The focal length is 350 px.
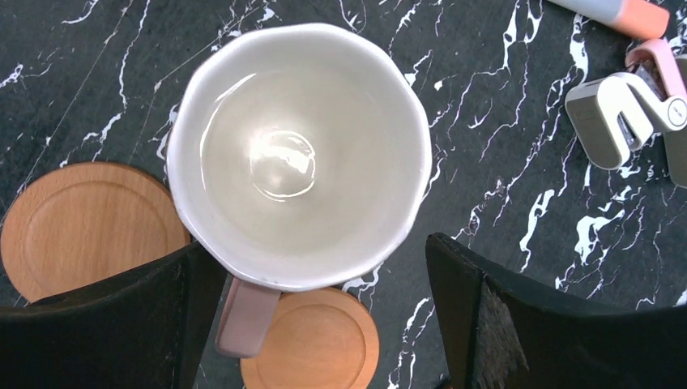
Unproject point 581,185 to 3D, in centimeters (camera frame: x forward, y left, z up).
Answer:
(27.4, -18.6, 1.0)

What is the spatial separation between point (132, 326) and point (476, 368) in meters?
0.088

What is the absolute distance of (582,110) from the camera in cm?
25.3

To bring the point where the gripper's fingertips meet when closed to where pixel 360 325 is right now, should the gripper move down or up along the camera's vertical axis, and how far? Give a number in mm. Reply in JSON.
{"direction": "down", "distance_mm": 66}

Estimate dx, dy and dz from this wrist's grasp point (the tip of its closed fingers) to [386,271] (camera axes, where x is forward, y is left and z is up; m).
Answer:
(0.090, -0.037, -0.033)

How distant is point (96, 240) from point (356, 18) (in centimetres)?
20.1

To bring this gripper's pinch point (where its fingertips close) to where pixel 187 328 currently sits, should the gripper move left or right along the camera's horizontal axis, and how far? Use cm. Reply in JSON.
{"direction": "left", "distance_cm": 4.1}

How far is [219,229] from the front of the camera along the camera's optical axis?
0.325ft

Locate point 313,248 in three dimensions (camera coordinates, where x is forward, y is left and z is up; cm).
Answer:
(10.8, 0.9, -1.5)

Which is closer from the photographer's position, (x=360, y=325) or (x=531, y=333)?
(x=531, y=333)

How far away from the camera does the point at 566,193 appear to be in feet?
0.889

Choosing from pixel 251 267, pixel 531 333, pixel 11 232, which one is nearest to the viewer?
pixel 531 333

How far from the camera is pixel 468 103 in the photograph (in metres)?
0.245

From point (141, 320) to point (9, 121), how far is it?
174 millimetres

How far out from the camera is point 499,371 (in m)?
0.082

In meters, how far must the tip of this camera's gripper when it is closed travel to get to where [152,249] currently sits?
0.111

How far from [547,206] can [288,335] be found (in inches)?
8.35

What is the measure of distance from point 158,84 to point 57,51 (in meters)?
0.050

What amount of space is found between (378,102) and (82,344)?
90mm

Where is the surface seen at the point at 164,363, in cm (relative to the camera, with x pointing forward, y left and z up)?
(9.5, 4.9, -4.5)

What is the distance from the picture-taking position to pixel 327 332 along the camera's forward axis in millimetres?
226

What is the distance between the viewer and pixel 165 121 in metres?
0.199

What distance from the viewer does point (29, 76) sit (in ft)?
0.598

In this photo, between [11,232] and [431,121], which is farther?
[431,121]

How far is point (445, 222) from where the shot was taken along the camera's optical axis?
247 millimetres

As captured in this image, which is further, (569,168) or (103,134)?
(569,168)

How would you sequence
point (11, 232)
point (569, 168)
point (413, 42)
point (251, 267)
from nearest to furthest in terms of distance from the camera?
point (251, 267) → point (11, 232) → point (413, 42) → point (569, 168)
